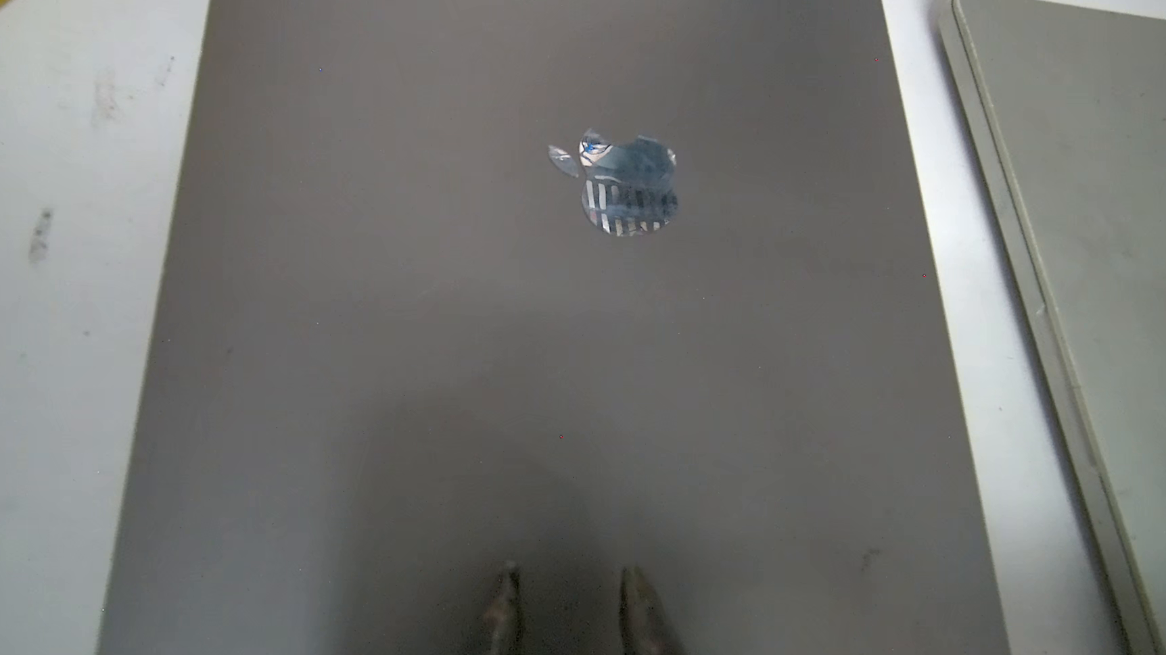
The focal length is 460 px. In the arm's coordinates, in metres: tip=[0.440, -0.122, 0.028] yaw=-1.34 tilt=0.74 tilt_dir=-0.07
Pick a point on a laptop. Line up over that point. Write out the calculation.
Laptop: pixel (552, 355)
Spot straight below the gripper: (560, 580)
Gap right in the picture ≈ -0.002 m
Gap up in the picture ≈ 0.047 m
Picture right, in the arm's axes = (cos(yaw), sin(yaw)) = (cos(-1.34), sin(-1.34)) = (0.229, -0.973)
Picture up, in the arm's axes = (-sin(yaw), cos(yaw)) = (0.973, 0.229)
Move = gap right * picture right + gap up * picture up = -0.002 * (0.229, -0.973) + 0.047 * (0.973, 0.229) = (0.045, 0.013) m
Target = tip + move = (0.440, -0.122) + (0.045, 0.013) = (0.485, -0.109) m
Distance to move = sqrt(0.045^2 + 0.013^2) = 0.047 m
Lined up before moving (within 0.02 m)? 0.047 >= 0.02, so no
